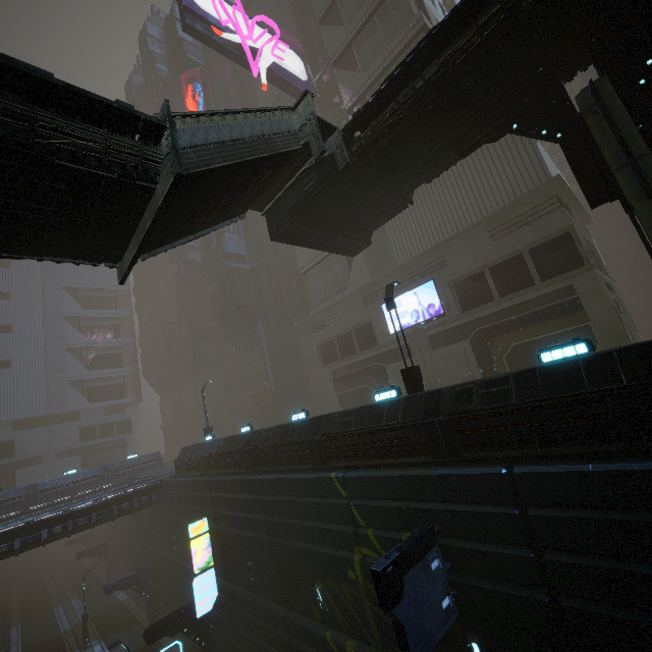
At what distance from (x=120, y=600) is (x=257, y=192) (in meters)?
45.6

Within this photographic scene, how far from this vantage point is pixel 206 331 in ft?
168

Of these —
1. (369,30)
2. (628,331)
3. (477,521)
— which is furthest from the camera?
(369,30)

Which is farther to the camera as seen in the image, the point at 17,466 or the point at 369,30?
the point at 17,466

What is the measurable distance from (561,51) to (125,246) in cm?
1460

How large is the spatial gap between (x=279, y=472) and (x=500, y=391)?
36.3 feet

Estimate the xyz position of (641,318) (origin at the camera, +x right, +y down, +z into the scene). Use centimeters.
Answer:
(4452, -108, 4603)

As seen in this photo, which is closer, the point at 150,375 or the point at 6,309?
the point at 6,309

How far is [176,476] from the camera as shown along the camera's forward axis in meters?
25.6

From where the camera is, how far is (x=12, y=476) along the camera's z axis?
49.1m

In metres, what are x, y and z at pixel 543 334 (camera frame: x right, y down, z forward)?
(13.59, 0.54, 20.38)

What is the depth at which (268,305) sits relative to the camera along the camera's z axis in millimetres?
42312

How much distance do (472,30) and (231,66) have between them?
195ft

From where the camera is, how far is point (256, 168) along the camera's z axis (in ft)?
35.1

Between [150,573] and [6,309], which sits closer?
[150,573]

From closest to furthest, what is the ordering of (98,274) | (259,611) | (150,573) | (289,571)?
(289,571), (259,611), (150,573), (98,274)

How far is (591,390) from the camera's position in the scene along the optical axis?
7359mm

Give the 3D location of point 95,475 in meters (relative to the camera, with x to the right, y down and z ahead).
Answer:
(-25.15, 16.27, 35.53)

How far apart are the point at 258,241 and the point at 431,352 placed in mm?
29081

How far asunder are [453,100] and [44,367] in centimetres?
7035

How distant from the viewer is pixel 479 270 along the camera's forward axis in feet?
76.1

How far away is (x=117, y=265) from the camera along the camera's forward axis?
1027 centimetres

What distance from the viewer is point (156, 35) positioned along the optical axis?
6488 centimetres
